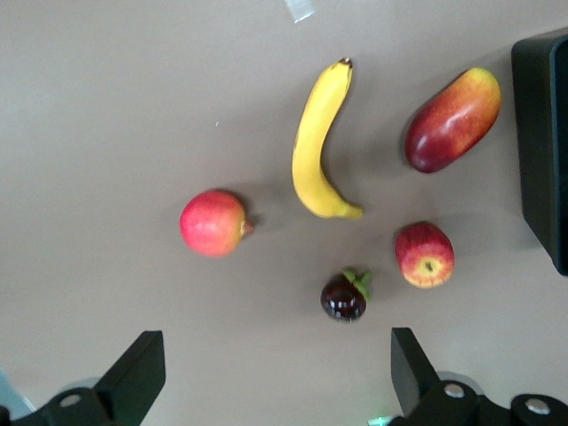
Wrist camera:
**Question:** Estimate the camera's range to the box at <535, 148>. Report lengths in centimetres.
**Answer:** 38.7 centimetres

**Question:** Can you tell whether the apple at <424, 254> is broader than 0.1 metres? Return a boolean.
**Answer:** False

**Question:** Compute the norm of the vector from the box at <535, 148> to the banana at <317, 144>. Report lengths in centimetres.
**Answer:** 22.3 centimetres

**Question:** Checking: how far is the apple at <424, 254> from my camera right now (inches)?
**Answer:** 17.3 inches

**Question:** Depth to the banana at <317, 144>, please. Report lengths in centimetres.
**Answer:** 42.5 centimetres

